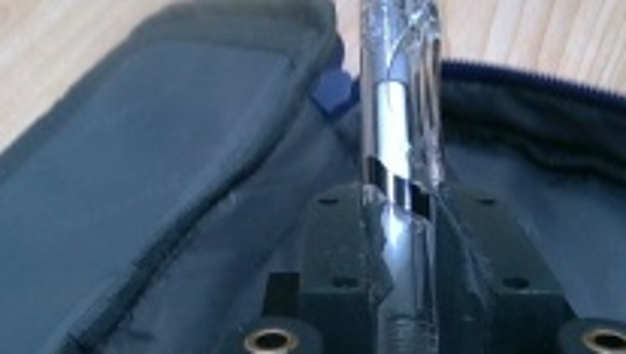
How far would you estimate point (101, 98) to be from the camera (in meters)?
0.219

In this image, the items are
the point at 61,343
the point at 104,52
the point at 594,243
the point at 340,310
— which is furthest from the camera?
the point at 104,52

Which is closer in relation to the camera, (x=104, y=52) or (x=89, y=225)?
(x=89, y=225)

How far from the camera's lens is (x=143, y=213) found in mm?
173

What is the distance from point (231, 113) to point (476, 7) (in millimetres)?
124

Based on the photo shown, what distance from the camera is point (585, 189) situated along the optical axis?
18.6cm

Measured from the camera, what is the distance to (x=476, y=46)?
0.813 ft

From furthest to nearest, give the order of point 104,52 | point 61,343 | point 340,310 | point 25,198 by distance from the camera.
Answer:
point 104,52 > point 25,198 > point 61,343 > point 340,310

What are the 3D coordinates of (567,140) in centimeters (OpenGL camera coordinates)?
(7.3, 1.0, -18.6)

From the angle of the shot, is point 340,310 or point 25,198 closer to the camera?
point 340,310

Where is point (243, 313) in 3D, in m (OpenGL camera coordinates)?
(-0.019, -0.037, -0.176)

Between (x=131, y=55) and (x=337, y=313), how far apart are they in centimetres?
17.8

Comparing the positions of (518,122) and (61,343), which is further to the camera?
(518,122)

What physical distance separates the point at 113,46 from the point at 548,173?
0.574 feet

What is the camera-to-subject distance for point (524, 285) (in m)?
0.076

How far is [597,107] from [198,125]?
108mm

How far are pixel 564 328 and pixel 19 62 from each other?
9.90 inches

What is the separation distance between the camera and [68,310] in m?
0.160

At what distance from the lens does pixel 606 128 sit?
0.170 meters

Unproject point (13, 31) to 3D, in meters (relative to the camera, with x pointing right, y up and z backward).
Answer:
(-0.124, 0.060, -0.279)

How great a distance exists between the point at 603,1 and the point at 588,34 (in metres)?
0.021

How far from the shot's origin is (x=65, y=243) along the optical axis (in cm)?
18.0

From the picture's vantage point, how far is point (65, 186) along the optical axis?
0.644ft
